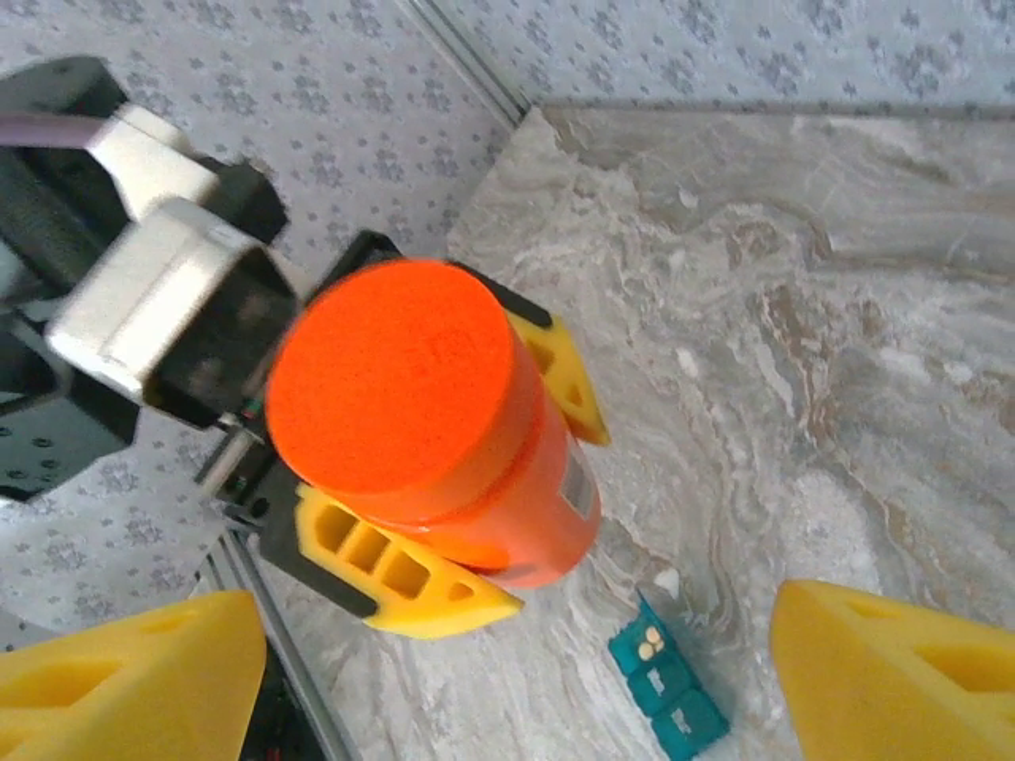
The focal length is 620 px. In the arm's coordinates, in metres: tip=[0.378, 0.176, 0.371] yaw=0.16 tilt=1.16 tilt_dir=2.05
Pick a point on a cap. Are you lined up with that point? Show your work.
Cap: pixel (394, 382)
Spot straight below the gripper: (899, 751)
Offset right in the image ≈ -0.015 m
Offset up in the image ≈ 0.040 m
Image right, in the arm's axes = (cos(yaw), sin(yaw)) = (cos(0.16), sin(0.16)) = (0.987, 0.159)
Image up, in the arm's axes = (-sin(yaw), cos(yaw)) = (-0.159, 0.987)
Move = offset right * image right + offset up * image up = -0.015 * (0.987, 0.159) + 0.040 * (-0.159, 0.987) = (-0.021, 0.037) m
Target = tip + move = (0.378, 0.176) + (-0.021, 0.037) = (0.357, 0.213) m
Length of the move = sqrt((-0.021)^2 + 0.037^2) = 0.043 m
Lined up (within 0.02 m)? 0.043 >= 0.02, so no
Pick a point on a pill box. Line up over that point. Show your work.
Pill box: pixel (666, 692)
Spot straight below the gripper: (899, 751)
Offset right in the image ≈ -0.118 m
Offset up in the image ≈ 0.037 m
Image right, in the arm's axes = (cos(yaw), sin(yaw)) = (cos(0.16), sin(0.16)) = (0.987, 0.159)
Image up, in the arm's axes = (-sin(yaw), cos(yaw)) = (-0.159, 0.987)
Move = offset right * image right + offset up * image up = -0.118 * (0.987, 0.159) + 0.037 * (-0.159, 0.987) = (-0.122, 0.018) m
Target = tip + move = (0.378, 0.176) + (-0.122, 0.018) = (0.256, 0.194) m
Length of the move = sqrt((-0.122)^2 + 0.018^2) = 0.123 m
Lined up already (within 0.02 m)? 0.123 >= 0.02, so no
